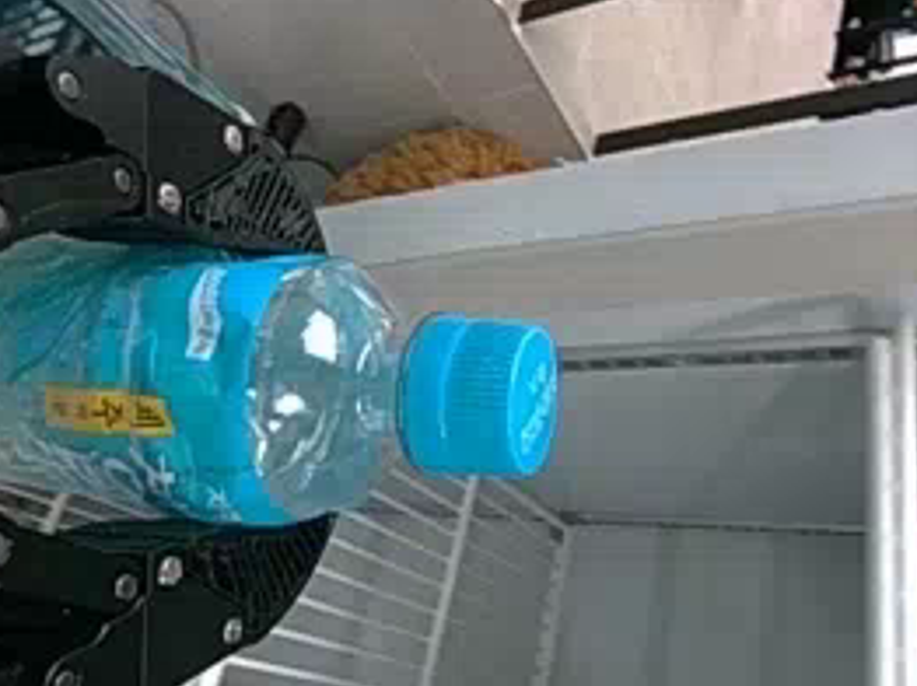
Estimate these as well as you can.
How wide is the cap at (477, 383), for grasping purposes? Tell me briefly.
The true width of the cap at (477, 383) is 3.2 cm.
